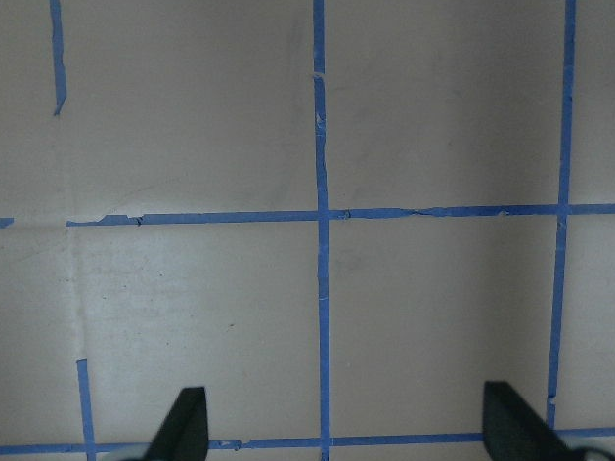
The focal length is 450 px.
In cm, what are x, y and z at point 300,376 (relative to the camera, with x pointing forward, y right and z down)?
(46.8, -0.7, 15.0)

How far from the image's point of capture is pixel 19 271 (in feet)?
1.474

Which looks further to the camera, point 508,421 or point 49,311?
point 49,311

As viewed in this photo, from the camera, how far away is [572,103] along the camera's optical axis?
0.435 metres

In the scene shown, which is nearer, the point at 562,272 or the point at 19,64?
the point at 19,64

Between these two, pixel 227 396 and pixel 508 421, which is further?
pixel 227 396

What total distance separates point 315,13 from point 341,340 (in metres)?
0.317

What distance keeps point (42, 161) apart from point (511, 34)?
46.1cm

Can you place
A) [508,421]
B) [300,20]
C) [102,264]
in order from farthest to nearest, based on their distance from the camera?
[102,264], [300,20], [508,421]

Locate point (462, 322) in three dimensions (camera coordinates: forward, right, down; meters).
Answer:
(0.463, 0.158, 0.094)

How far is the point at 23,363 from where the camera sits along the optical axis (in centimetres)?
46.2

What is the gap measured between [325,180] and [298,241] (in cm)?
6.6

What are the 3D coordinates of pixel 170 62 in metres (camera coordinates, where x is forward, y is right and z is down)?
(0.424, -0.128, -0.157)

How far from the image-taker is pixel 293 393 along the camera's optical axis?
0.470 metres

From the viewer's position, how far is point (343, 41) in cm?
42.4

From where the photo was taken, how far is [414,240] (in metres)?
0.451

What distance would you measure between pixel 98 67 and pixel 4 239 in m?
0.192

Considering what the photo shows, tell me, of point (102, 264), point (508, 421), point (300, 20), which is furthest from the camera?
point (102, 264)

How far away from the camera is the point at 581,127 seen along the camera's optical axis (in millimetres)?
438

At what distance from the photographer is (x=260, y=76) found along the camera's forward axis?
427mm

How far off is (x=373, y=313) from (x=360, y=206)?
4.30 inches

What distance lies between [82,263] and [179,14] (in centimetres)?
25.6

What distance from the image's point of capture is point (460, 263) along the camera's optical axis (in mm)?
454
